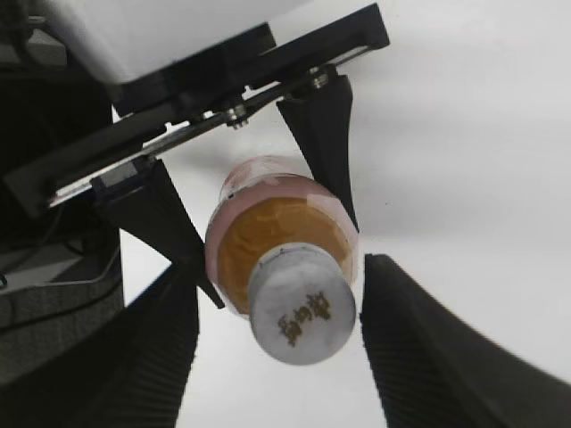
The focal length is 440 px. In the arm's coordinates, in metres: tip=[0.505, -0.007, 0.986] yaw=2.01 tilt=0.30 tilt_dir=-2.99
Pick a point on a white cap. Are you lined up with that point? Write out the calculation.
White cap: pixel (302, 312)
Where the gripper would land: (283, 289)
Error right in the image ≈ 0.004 m
Error up in the image ≈ -0.003 m
Image right, in the arm's axes = (cos(yaw), sin(yaw)) = (cos(2.01), sin(2.01)) = (-0.425, 0.905)
Image up, in the arm's axes = (-sin(yaw), cos(yaw)) = (-0.905, -0.425)
Move = error right · image right + error up · image up = 0.004 · (-0.425, 0.905) + (-0.003) · (-0.905, -0.425) = (0.001, 0.005) m
New position = tip + move = (0.505, -0.007) + (0.001, 0.005) = (0.506, -0.002) m
Length of the move = √(0.001² + 0.005²) = 0.005 m
Lined up (within 0.02 m)? 0.005 < 0.02, so yes
